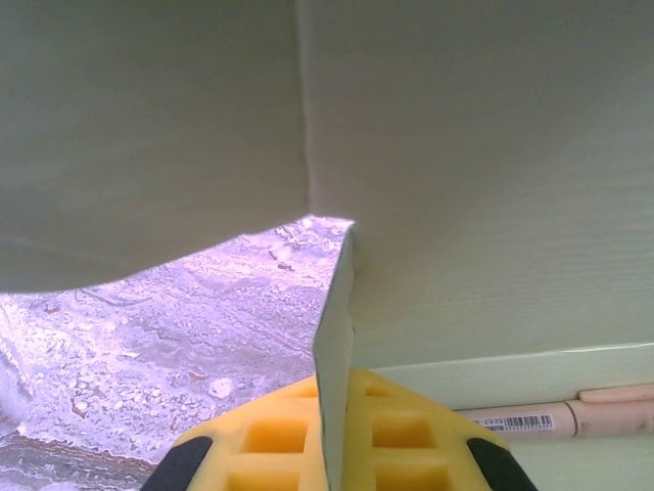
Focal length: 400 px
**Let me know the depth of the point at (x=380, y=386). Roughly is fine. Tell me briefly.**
It's about 3 in away.

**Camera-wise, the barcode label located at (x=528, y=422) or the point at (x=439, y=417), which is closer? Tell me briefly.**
The point at (x=439, y=417) is in front.

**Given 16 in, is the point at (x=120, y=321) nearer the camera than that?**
yep

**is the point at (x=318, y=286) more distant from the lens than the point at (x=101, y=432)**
yep

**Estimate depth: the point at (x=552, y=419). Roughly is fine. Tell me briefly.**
The depth is 6 in.

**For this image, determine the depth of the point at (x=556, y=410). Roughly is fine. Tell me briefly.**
About 6 in.

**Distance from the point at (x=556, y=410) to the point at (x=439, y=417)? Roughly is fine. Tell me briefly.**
Best guess: 4 in.

